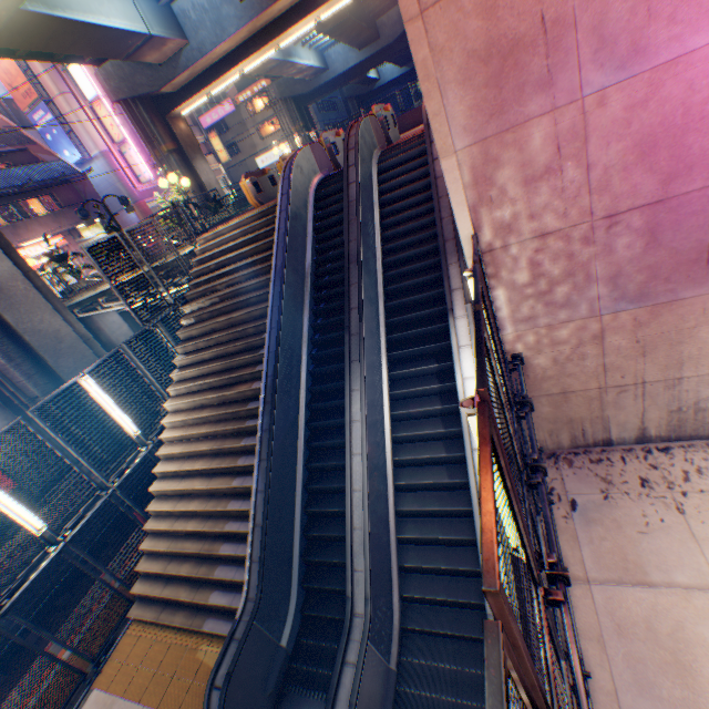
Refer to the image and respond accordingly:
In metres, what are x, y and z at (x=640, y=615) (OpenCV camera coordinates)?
(3.89, 3.54, 4.81)

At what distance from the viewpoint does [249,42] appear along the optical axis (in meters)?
17.7

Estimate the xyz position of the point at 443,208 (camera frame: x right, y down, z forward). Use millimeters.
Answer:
(1767, -2886, 7023)

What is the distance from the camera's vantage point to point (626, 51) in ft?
12.7

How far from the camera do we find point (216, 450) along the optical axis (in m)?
8.39

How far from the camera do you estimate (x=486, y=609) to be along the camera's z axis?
14.5ft

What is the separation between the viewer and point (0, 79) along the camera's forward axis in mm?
28562

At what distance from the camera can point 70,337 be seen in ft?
46.4

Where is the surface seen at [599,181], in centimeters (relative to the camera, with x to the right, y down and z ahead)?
(317, -224, 458)

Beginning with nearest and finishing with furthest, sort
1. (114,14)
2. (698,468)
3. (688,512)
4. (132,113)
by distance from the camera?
(688,512) < (698,468) < (114,14) < (132,113)

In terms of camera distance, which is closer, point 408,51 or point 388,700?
point 388,700

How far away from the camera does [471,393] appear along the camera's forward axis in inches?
217

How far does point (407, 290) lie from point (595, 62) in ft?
15.3

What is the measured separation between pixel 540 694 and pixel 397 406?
5.14 m

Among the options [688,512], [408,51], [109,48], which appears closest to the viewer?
[688,512]

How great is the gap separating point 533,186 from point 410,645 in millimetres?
7043

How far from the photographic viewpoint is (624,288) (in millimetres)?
5242

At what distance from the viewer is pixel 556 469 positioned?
698 centimetres

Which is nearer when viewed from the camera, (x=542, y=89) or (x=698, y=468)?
(x=542, y=89)

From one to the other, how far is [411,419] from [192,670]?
618cm

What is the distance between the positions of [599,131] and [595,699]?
6.95 meters

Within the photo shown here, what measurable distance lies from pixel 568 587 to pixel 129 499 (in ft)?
30.5

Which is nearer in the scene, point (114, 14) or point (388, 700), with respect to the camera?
point (388, 700)
